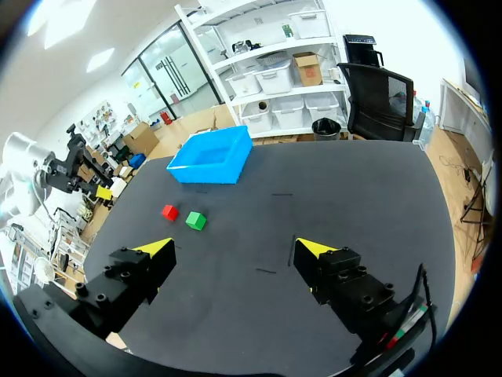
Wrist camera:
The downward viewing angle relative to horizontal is 45 deg.
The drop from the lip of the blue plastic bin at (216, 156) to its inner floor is 70 millimetres.
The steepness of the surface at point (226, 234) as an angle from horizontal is 0 deg.
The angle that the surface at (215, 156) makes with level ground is 3 deg.
